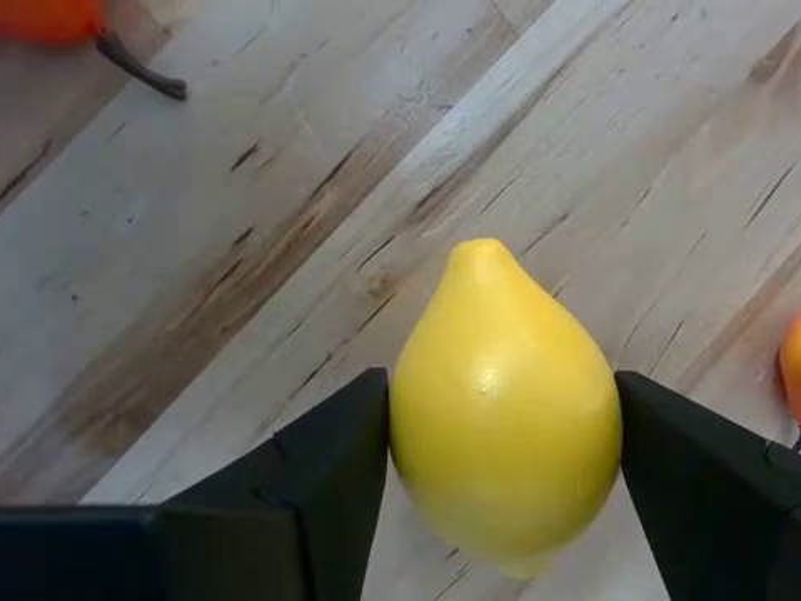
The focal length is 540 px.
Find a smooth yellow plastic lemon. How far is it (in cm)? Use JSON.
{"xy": [504, 418], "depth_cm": 8.4}
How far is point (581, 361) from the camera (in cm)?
9.1
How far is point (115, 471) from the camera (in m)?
0.108
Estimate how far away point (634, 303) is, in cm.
13.1
